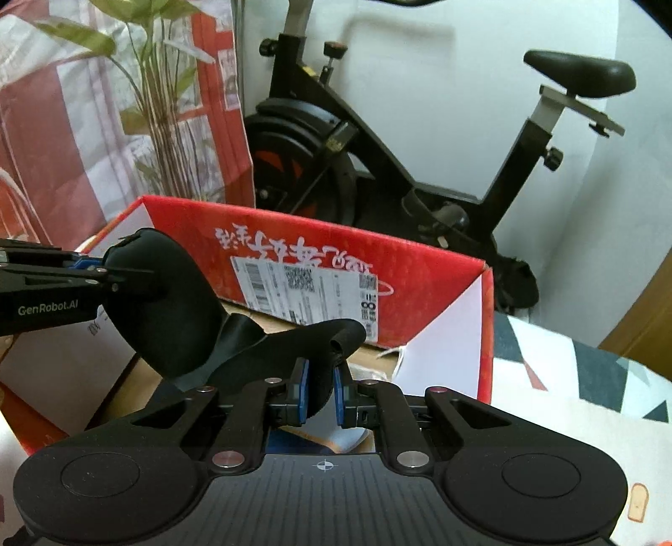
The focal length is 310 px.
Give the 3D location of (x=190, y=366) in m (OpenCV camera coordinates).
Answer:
(-0.093, 0.052, 0.204)

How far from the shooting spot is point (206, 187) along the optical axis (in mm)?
623

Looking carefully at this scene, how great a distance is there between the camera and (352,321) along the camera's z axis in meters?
0.164

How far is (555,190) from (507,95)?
1.048ft

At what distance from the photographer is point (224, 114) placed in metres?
0.577

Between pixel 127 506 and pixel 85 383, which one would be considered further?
pixel 85 383

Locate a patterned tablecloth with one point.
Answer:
[588, 403]

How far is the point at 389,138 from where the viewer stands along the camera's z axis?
2.860 ft

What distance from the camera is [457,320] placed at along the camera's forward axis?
0.628 ft

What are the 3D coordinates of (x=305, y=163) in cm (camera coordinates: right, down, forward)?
(-4.4, -33.0, 74.9)

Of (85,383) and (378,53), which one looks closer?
(85,383)

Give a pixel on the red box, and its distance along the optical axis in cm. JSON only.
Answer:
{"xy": [420, 286], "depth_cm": 21.0}

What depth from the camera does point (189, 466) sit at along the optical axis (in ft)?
0.178

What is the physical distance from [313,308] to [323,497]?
217 millimetres

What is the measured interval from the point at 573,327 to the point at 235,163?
0.890 metres

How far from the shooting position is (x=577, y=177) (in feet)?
2.127

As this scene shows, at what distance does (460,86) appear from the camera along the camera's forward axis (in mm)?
662

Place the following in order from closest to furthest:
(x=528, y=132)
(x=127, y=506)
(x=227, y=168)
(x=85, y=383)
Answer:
(x=127, y=506) → (x=85, y=383) → (x=528, y=132) → (x=227, y=168)

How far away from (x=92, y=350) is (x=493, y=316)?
30.6 centimetres

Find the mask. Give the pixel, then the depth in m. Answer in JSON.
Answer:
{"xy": [168, 311], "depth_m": 0.195}
